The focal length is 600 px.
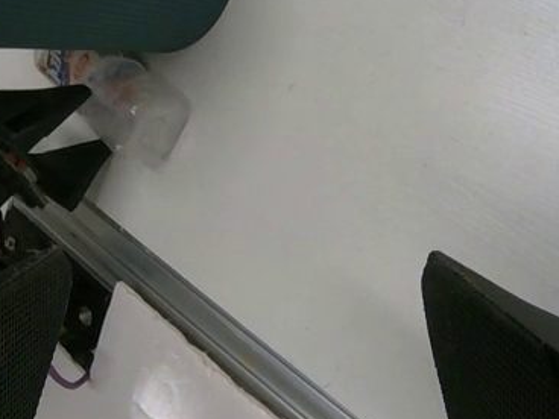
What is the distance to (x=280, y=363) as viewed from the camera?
0.50 meters

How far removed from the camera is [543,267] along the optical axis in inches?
14.69

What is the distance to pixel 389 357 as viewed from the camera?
440 millimetres

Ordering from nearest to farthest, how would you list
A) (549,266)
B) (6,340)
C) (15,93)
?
(6,340) < (549,266) < (15,93)

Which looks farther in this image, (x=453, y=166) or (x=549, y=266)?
(x=453, y=166)

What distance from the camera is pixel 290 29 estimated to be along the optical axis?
46.1cm

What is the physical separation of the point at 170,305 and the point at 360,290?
20.5cm

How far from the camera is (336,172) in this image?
0.45 meters

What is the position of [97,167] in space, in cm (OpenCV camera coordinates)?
(-17.8, -4.1, 57.9)

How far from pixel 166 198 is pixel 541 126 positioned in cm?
33.1

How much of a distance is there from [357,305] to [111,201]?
0.938 feet

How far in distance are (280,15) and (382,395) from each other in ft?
0.99

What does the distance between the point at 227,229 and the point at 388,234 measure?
0.15 metres

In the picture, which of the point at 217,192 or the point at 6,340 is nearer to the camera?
the point at 6,340

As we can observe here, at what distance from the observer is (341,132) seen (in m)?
0.45

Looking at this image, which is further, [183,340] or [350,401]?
[183,340]

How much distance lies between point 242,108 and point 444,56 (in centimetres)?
17.4

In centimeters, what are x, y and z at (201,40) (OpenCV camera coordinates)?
(-6.8, -14.8, 51.3)

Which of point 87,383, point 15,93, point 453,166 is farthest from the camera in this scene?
point 87,383

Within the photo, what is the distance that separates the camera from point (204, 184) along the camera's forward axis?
52.7cm

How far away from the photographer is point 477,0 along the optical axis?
37.9 centimetres

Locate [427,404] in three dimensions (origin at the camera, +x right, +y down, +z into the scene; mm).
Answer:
(105, 138, 427)

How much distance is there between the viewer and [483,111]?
1.260 ft
